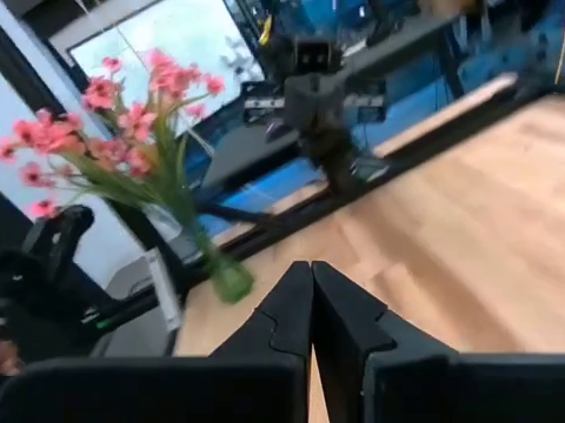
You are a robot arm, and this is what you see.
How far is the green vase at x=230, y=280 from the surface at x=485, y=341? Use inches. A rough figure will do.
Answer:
15 inches
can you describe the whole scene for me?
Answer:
The view is tilted and a bit blurry, with black gripper fingers at the bottom edge over a light wood-look surface. Pink flowers with green stems stand in a greenish vase on the left. Behind them are dark bars and equipment, with blue areas and a bright pale panel in the background.
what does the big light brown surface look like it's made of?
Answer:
Wood, by the look of it
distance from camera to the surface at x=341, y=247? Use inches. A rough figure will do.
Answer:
23 inches
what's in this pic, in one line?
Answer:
A tilted wrist-camera view of a wooden surface with pink flowers in a green vase, black gripper fingers in front and dark equipment behind.
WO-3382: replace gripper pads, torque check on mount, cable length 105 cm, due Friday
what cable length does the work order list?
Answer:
The work order lists a cable length of 105 cm.
